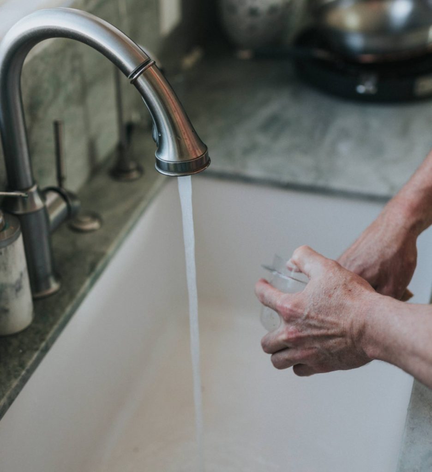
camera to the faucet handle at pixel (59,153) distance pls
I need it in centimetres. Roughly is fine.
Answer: 106 centimetres.
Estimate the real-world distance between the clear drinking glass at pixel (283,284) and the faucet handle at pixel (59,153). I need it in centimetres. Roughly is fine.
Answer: 29 centimetres.
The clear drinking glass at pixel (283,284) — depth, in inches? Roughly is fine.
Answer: 39 inches.
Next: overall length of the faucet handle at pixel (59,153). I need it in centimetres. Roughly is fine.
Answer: 7 centimetres.
